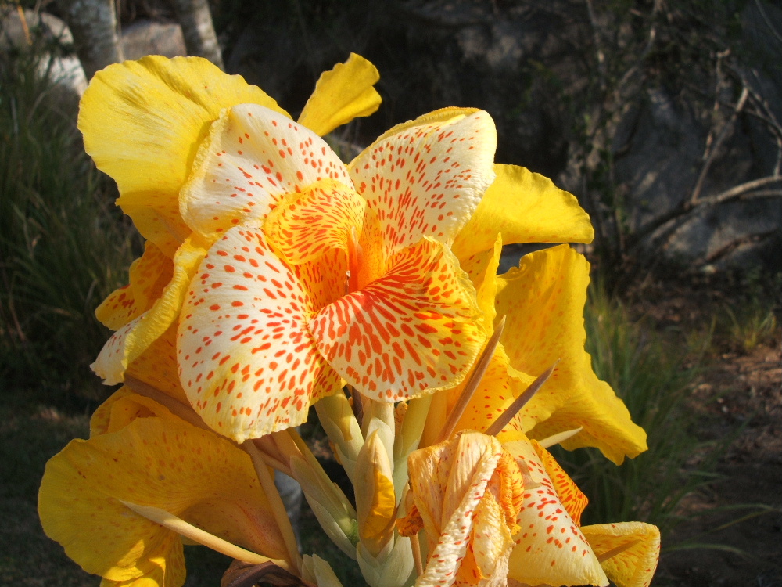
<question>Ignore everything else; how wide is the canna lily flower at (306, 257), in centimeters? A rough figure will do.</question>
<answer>11</answer>
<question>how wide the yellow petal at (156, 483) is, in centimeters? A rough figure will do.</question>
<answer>5</answer>
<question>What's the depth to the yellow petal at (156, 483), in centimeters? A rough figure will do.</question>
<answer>31</answer>
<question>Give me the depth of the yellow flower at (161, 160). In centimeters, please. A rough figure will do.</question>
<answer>30</answer>
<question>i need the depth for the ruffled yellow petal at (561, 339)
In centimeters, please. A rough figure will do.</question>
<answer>34</answer>
